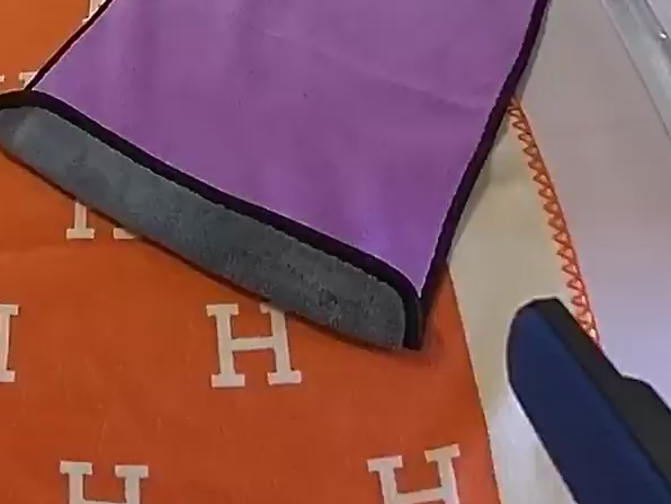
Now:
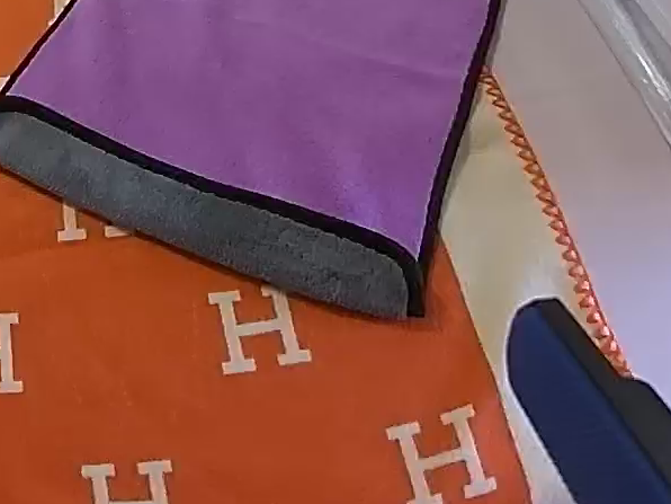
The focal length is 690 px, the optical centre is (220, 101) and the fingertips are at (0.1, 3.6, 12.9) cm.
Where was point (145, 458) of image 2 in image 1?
[124, 461]
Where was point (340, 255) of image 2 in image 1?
[341, 279]
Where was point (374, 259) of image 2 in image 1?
[374, 286]
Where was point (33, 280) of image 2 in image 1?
[37, 274]
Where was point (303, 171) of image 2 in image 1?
[315, 192]
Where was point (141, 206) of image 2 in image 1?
[150, 212]
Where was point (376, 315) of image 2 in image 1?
[372, 343]
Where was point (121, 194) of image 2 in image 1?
[132, 198]
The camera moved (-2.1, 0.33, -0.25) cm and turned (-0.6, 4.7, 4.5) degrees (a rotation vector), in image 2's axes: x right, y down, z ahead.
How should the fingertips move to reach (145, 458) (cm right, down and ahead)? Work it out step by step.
Same point in image 1: (124, 461)
Lens distortion: significant, but it mostly cancels in the depth
With the camera's turn undone = (124, 461) rotated by (0.6, -4.7, -4.5) degrees = (95, 465)
Shift in x = 95 − 145 = -50 px
Pixels from centre = 95 − 220 = -125 px
Depth = (focal length × move right − pixels from centre × move ahead) / shift = (690 × (-2.1) − (-125) × (-0.25)) / (-50) = (-1449 − 31.25) / (-50) = -1480.25 / (-50) = 29.6 cm
Right of the camera ≈ -3.5 cm
Down from the camera ≈ 17.0 cm
Offset = (right, down, depth) − fingertips = (-3.5, 17.0, 29.6) − (0.1, 3.6, 12.9) = (-3.6, 13.4, 16.7) cm
Would the fingertips close on that exact spot? no
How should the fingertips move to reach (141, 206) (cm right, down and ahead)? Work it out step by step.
Same point in image 1: (150, 212)
Lens distortion: small
With the camera's turn undone = (150, 212) rotated by (0.6, -4.7, -4.5) degrees = (101, 213)
Shift in x = 101 − 141 = -40 px
Pixels from centre = 101 − 220 = -119 px
Depth = (focal length × move right − pixels from centre × move ahead) / shift = (690 × (-2.1) − (-119) × (-0.25)) / (-40) = (-1449 − 29.75) / (-40) = -1478.75 / (-40) = 37.0 cm
Right of the camera = (x − centre x) × depth / focal length = (141 − 220) × 37.0 / 690 = -4.2 cm
Down from the camera = (y − centre y) × depth / focal length = (206 − 101) × 37.0 / 690 = 5.6 cm
Offset = (right, down, depth) − fingertips = (-4.2, 5.6, 37.0) − (0.1, 3.6, 12.9) = (-4.3, 2.0, 24.1) cm
Would the fingertips close on that exact spot? no
